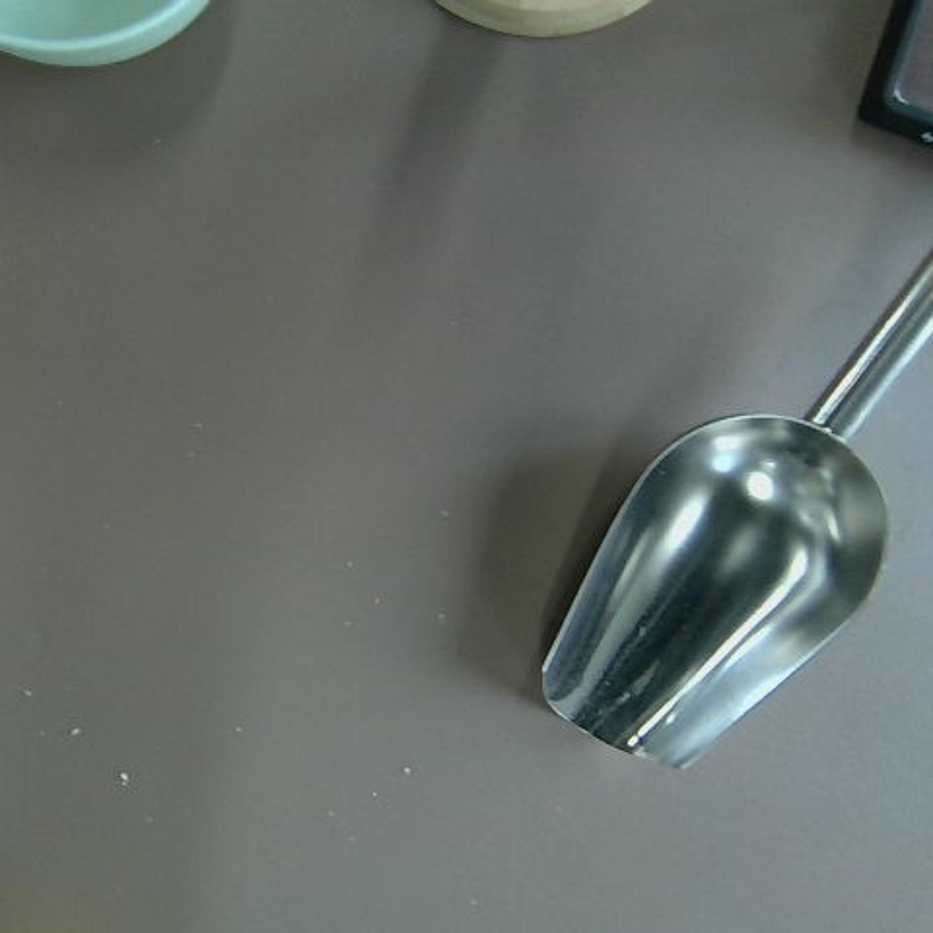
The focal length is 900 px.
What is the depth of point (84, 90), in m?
0.357
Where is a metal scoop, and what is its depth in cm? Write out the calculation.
Position in the image: (743, 549)
Edges: (727, 418), (877, 568)
Apparent size = √((877 − 727)² + (568 − 418)²) = 212 px
Real size ≈ 7.9 cm
Depth = focal length × real size / apparent size = 900 × 7.9 / 212 = 33.5 cm
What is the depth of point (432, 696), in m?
0.364
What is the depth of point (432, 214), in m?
0.364
